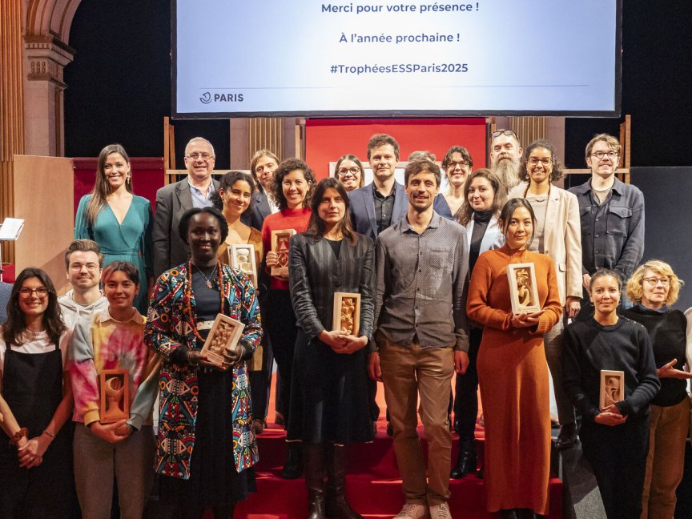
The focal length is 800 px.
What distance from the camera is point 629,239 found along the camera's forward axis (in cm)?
438

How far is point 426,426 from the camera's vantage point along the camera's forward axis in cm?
369

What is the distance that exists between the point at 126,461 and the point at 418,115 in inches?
102

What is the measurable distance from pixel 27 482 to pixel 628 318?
2.91 metres

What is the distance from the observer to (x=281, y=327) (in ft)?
13.3

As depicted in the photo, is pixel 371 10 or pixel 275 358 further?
pixel 371 10

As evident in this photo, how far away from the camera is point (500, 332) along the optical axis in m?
3.74

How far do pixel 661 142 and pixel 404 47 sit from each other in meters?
8.48

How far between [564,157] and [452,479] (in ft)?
27.7

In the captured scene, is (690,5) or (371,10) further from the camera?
(690,5)

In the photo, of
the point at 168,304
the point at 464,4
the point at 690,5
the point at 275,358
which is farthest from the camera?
the point at 690,5

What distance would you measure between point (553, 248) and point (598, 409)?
2.78ft

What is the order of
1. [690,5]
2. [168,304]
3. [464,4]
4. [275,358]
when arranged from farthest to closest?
1. [690,5]
2. [464,4]
3. [275,358]
4. [168,304]

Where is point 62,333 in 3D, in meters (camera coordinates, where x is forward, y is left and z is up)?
(3.51, 1.23, -0.32)

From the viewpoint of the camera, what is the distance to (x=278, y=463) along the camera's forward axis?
14.4ft

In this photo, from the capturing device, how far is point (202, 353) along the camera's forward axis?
3319 millimetres

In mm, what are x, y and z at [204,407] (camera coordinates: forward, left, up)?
(3434, 608, -637)

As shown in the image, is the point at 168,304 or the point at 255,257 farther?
the point at 255,257

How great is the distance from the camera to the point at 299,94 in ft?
16.2

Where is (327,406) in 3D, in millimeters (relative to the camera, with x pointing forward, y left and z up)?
(3688, 83, -684)

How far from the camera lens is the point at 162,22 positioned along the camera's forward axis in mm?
12601

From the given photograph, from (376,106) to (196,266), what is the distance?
1.90 m

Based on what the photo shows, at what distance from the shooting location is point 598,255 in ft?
14.5
